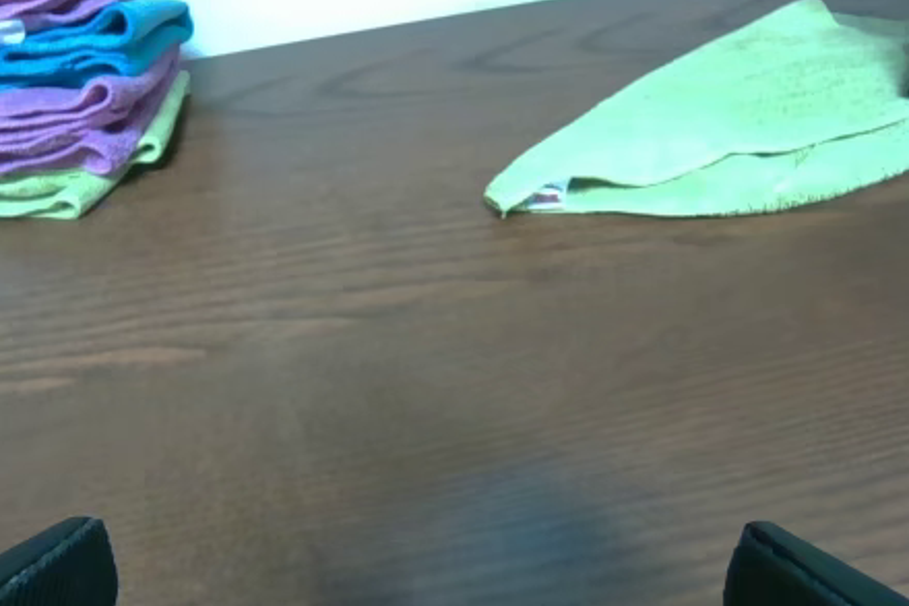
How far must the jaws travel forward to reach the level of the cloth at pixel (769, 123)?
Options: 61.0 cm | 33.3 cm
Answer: 33.3 cm
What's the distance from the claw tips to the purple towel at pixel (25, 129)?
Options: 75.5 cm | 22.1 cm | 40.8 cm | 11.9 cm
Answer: 40.8 cm
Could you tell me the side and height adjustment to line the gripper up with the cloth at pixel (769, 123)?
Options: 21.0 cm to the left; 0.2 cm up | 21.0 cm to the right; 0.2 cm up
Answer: 21.0 cm to the right; 0.2 cm up
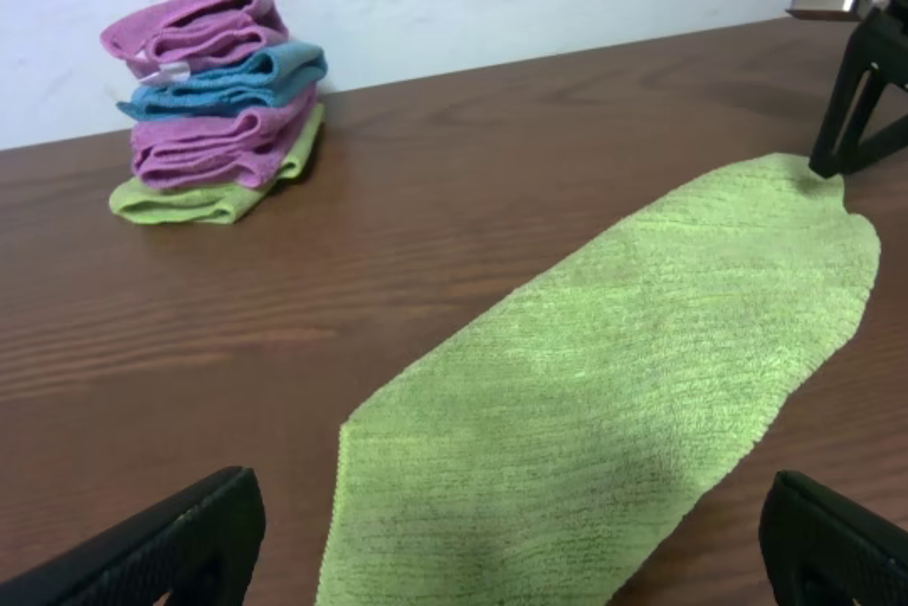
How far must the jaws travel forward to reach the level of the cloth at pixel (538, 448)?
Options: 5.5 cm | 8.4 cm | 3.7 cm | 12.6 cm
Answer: 12.6 cm
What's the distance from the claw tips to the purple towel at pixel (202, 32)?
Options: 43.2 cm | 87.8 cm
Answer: 43.2 cm
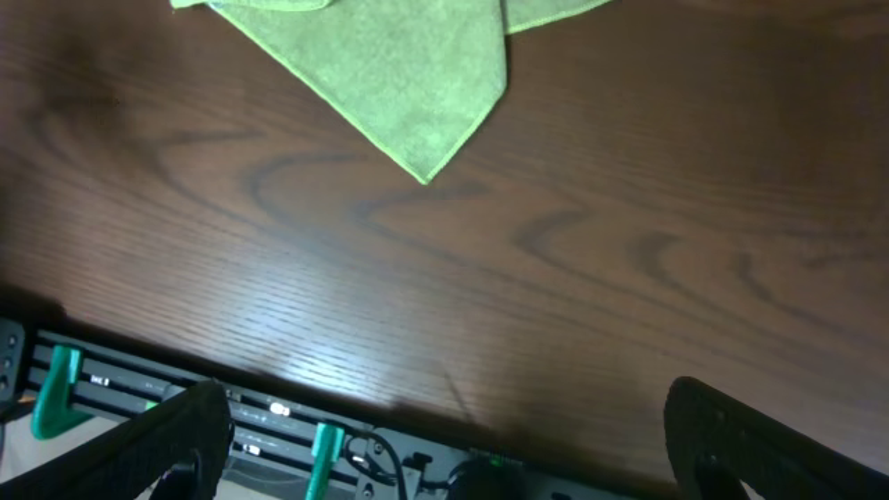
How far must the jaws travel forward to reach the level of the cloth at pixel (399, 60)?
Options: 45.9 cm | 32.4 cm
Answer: 32.4 cm
